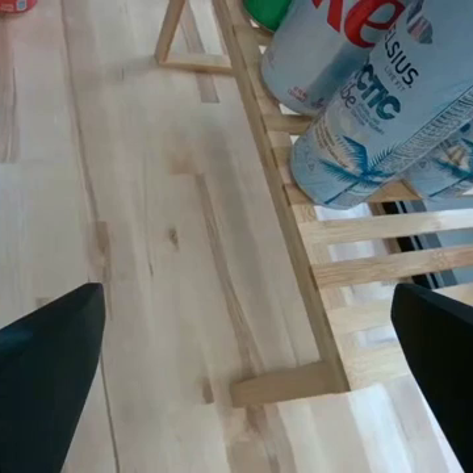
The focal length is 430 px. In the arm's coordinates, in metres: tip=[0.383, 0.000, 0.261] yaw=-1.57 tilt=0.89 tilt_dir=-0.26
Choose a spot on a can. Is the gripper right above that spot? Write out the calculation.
Can: pixel (460, 50)
Where the gripper would land: (132, 408)
Gap right in the image ~ 0.079 m
Gap up in the image ~ 0.102 m
Image right, in the arm's axes = (cos(yaw), sin(yaw)) = (cos(-1.57), sin(-1.57)) = (0.001, -1.000)
Image up, in the arm's axes = (-sin(yaw), cos(yaw)) = (1.000, 0.001)
Move = gap right * image right + gap up * image up = 0.079 * (0.001, -1.000) + 0.102 * (1.000, 0.001) = (0.102, -0.079) m
New position = tip + move = (0.383, 0.000) + (0.102, -0.079) = (0.485, -0.079) m
Distance to move = sqrt(0.102**2 + (-0.079)**2) = 0.129 m
Lined up (within 0.02 m)? 0.129 >= 0.02, so no
